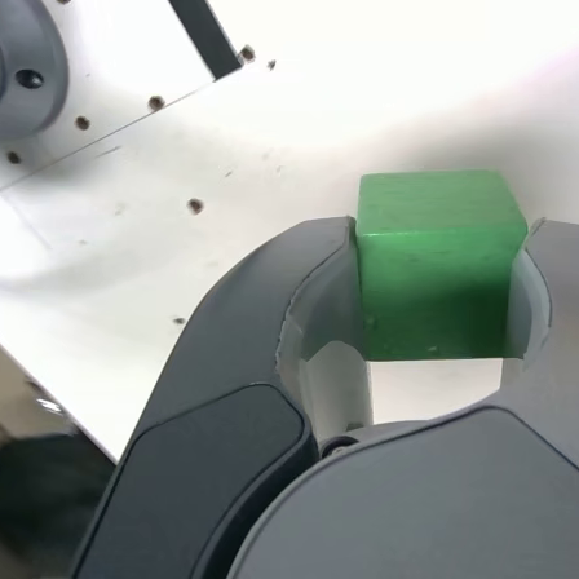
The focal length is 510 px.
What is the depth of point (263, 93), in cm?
29.2
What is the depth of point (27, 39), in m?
0.273
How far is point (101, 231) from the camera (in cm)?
34.8
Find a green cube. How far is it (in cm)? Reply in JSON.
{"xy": [442, 235], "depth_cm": 10.8}
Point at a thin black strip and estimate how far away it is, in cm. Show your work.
Pixel: (210, 48)
Edges: (180, 21), (208, 5)
Size in pixels = √((208 - 180)² + (21 - 5)²) = 32 px
Physical size ≈ 1.8 cm
Distance from the camera = focal length · physical size / size in pixels = 510 · 1.8 / 32 = 28.7 cm
